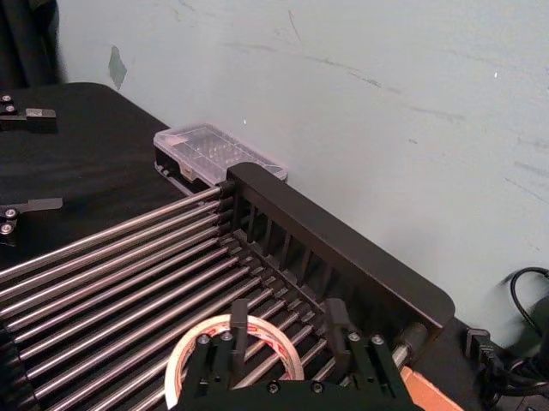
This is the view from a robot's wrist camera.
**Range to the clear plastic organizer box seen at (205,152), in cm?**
41.1

